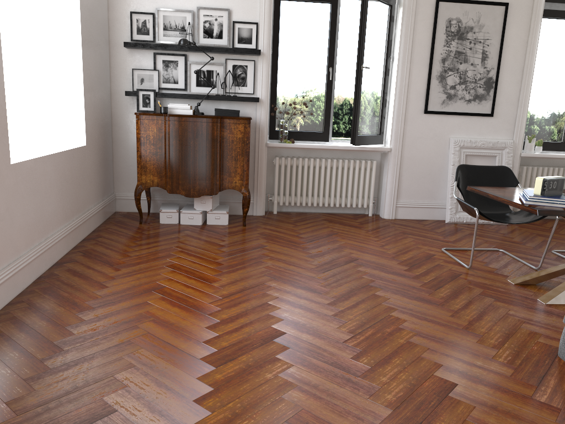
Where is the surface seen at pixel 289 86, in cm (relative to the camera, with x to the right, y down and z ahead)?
(9, -169, 609)

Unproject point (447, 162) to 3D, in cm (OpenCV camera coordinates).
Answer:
(209, -76, 620)

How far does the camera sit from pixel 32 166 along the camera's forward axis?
355 centimetres

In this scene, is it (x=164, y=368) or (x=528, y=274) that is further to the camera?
(x=528, y=274)

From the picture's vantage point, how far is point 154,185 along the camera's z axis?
531 cm

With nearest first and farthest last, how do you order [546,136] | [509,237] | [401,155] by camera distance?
1. [509,237]
2. [401,155]
3. [546,136]

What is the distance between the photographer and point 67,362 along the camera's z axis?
2.50 meters

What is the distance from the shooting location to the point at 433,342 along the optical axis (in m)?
2.92

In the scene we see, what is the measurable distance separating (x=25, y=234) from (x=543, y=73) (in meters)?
6.28

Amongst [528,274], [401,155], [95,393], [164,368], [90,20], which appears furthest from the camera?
[401,155]

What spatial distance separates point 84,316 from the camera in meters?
3.05

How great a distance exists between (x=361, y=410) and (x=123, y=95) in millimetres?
4713

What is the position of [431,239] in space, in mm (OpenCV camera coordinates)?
(1632, 182, 5348)

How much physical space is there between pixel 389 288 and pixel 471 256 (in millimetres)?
979

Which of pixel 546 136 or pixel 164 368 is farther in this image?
pixel 546 136

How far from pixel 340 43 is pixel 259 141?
4.05 m

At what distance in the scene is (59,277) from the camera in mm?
3687

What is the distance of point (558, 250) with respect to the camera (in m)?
5.06

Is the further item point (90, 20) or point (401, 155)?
point (401, 155)

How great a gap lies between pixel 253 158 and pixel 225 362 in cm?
372

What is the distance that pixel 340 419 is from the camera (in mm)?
2139

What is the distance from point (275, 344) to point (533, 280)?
243cm

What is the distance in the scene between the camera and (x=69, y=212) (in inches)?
172
